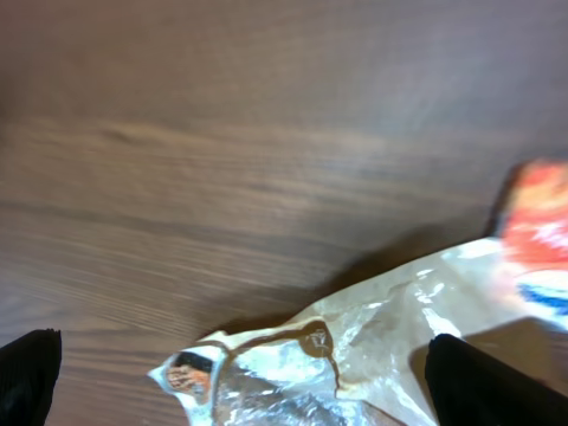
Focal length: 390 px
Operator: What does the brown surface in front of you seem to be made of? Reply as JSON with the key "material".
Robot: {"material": "wood"}
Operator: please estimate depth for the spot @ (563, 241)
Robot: 17.8 centimetres.
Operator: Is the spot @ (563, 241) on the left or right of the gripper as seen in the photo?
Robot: Right.
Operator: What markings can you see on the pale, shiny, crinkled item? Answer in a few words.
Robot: Brown lines and patches
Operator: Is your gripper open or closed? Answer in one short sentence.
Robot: My gripper is open.
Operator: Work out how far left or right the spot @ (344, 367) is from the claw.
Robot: Right: 5.8 centimetres.
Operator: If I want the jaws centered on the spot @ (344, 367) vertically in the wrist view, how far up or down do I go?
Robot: Down: 10.4 centimetres.
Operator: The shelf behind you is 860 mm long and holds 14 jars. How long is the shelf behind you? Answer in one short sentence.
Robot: The shelf is 860 mm long.
